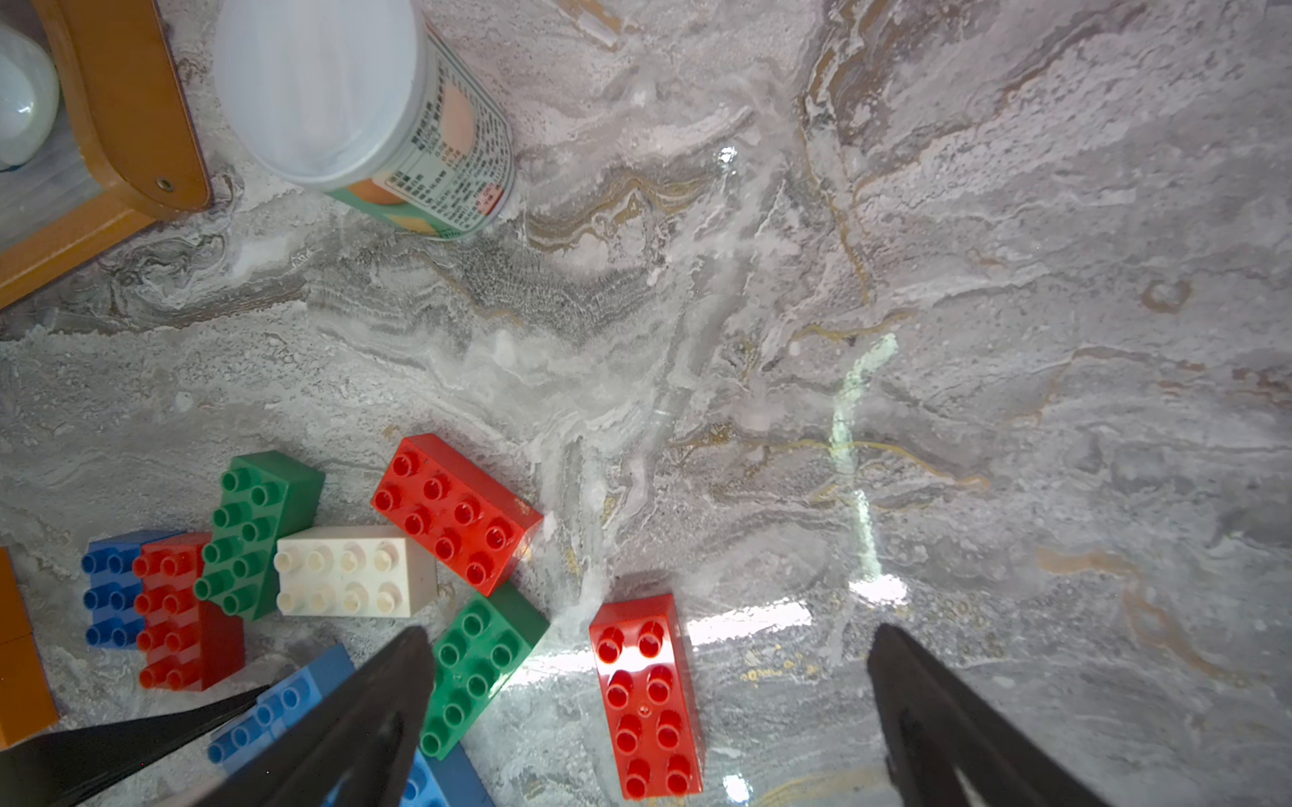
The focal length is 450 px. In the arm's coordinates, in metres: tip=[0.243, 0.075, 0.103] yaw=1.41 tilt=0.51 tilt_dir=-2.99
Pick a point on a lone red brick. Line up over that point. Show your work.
Lone red brick: pixel (647, 697)
Where the gripper would land: (688, 532)
Error right in the picture ≈ -0.014 m
Error up in the picture ≈ -0.052 m
Picture right, in the arm's axes = (cos(yaw), sin(yaw)) = (cos(1.41), sin(1.41)) = (0.160, 0.987)
Picture up, in the arm's axes = (-sin(yaw), cos(yaw)) = (-0.987, 0.160)
Move = error right × picture right + error up × picture up = -0.014 × (0.160, 0.987) + (-0.052) × (-0.987, 0.160) = (0.049, -0.022) m
Target = tip + move = (0.243, 0.075) + (0.049, -0.022) = (0.292, 0.053) m
Distance to move = √(0.049² + (-0.022)²) = 0.054 m
Lined up before moving (within 0.02 m)? 0.054 ≥ 0.02, so no
